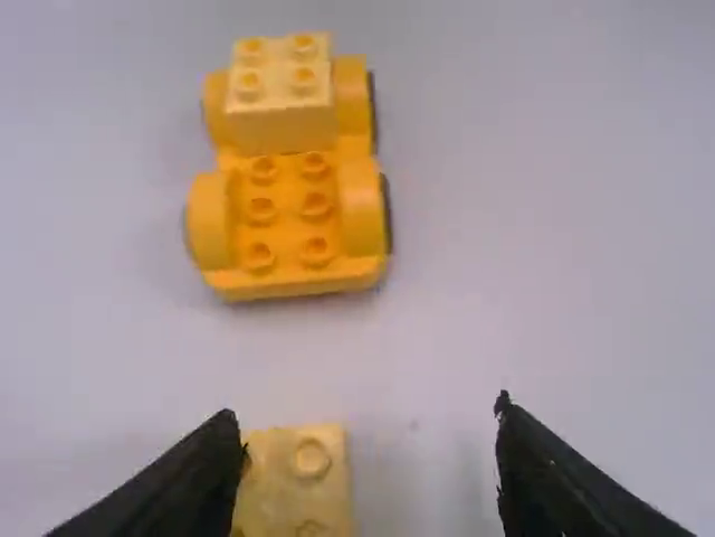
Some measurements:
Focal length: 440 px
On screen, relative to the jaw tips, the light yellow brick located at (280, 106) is higher.
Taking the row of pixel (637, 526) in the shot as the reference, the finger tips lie above it.
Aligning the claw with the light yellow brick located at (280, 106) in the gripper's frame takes 26 millimetres left and 60 millimetres up.
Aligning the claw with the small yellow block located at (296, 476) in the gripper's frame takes 17 millimetres left and 15 millimetres down.
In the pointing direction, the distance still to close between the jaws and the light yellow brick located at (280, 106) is 68 millimetres.
